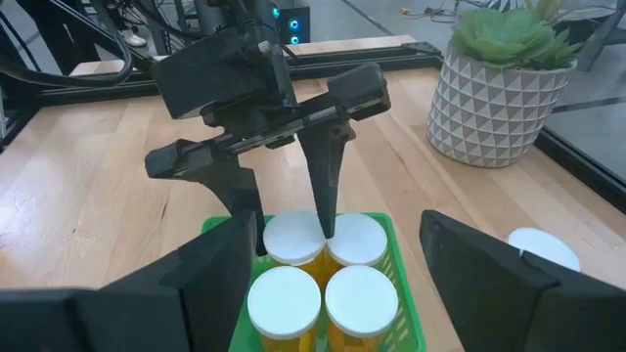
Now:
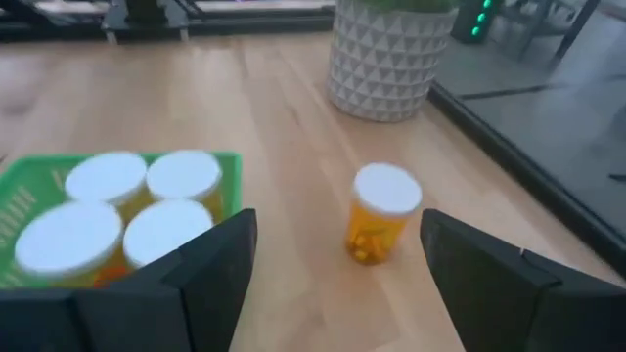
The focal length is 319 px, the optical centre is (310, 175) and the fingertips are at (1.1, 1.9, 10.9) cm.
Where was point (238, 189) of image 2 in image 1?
[397, 251]
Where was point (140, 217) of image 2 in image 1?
[332, 283]
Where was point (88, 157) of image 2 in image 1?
[271, 218]
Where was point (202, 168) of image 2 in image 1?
[373, 233]
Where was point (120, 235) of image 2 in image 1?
[322, 300]
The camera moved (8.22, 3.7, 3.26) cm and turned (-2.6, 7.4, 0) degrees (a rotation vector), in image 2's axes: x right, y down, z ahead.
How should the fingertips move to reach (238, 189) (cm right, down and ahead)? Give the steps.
Same point in image 1: (397, 251)
Lens distortion: small
Without the rotation = (397, 251) rotated by (2.6, -7.4, 0) degrees = (353, 234)
Shift in x = 353 − 238 = 115 px
Pixels from centre = 353 − 310 = 43 px
Depth = (focal length × move right − pixels from centre × move ahead) ÷ shift = (319 × 8.22 − 43 × 3.26) ÷ 115 = (2622.18 − 140.18) ÷ 115 = 2482 ÷ 115 = 21.6 cm
Right of the camera = (x − centre x) × depth ÷ focal length = (238 − 310) × 21.6 ÷ 319 = -4.9 cm
Down from the camera = (y − centre y) × depth ÷ focal length = (189 − 175) × 21.6 ÷ 319 = 0.9 cm
From the fingertips = (right, down, depth) − fingertips = (-4.9, 0.9, 21.6) − (1.1, 1.9, 10.9) = (-6.0, -1.0, 10.7) cm
Between the fingers? no
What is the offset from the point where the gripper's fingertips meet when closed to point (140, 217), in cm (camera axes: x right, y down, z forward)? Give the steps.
Same point in image 1: (332, 283)
Lens distortion: small
Without the rotation = (332, 283) rotated by (2.6, -7.4, 0) degrees = (291, 267)
Shift in x = 291 − 140 = 151 px
Pixels from centre = 291 − 310 = -19 px
Depth = (focal length × move right − pixels from centre × move ahead) ÷ shift = (319 × 8.22 − (-19) × 3.26) ÷ 151 = (2622.18 − (-61.94)) ÷ 151 = 2684.12 ÷ 151 = 17.8 cm
Right of the camera = (x − centre x) × depth ÷ focal length = (140 − 310) × 17.8 ÷ 319 = -9.5 cm
Down from the camera = (y − centre y) × depth ÷ focal length = (217 − 175) × 17.8 ÷ 319 = 2.3 cm
From the fingertips = (right, down, depth) − fingertips = (-9.5, 2.3, 17.8) − (1.1, 1.9, 10.9) = (-10.6, 0.4, 6.9) cm
Between the fingers? no
